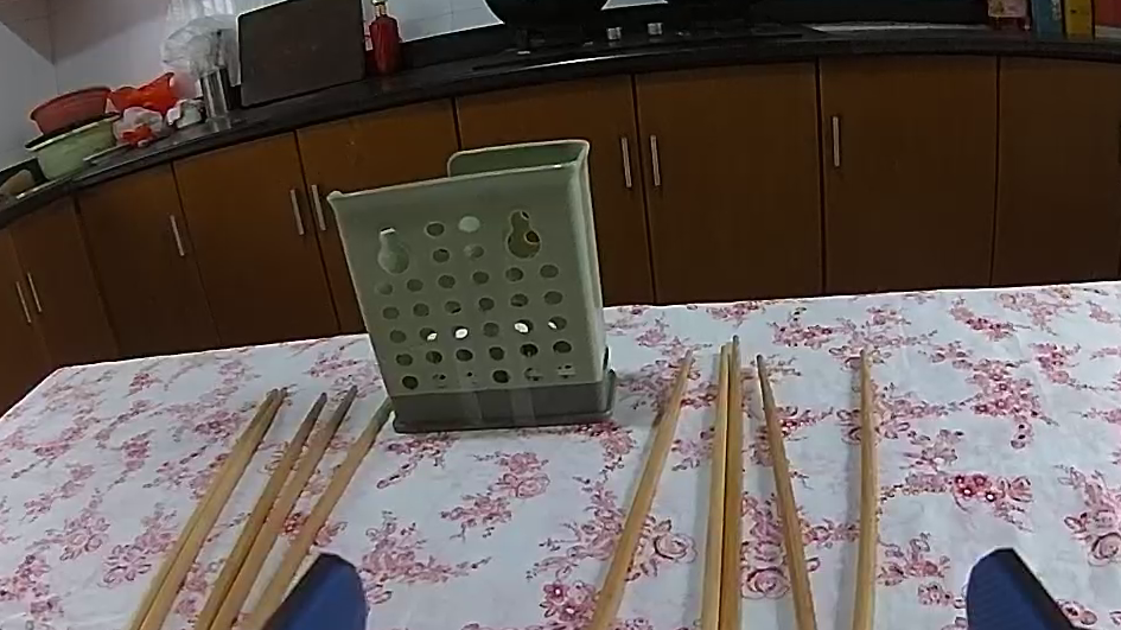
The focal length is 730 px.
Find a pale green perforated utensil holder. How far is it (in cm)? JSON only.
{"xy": [477, 268], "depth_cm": 35.1}
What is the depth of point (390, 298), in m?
0.359
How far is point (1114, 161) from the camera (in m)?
1.441
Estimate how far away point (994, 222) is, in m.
1.516
